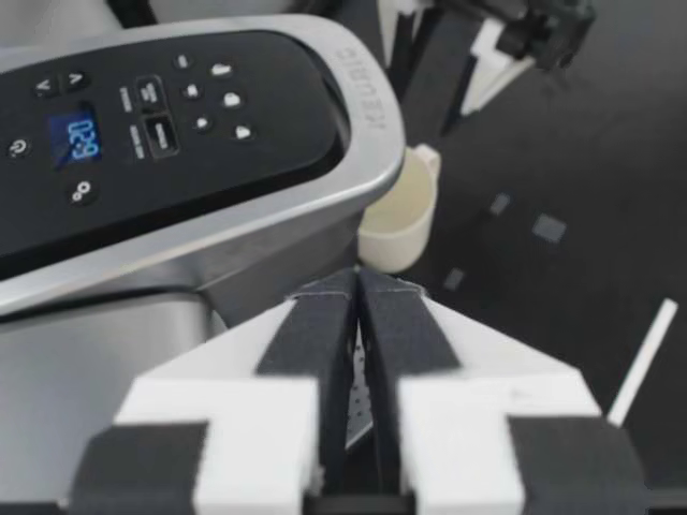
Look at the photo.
Tell me how wide the small blue display is.
1: 1.1 inches 2: 0.7 inches
Answer: 2
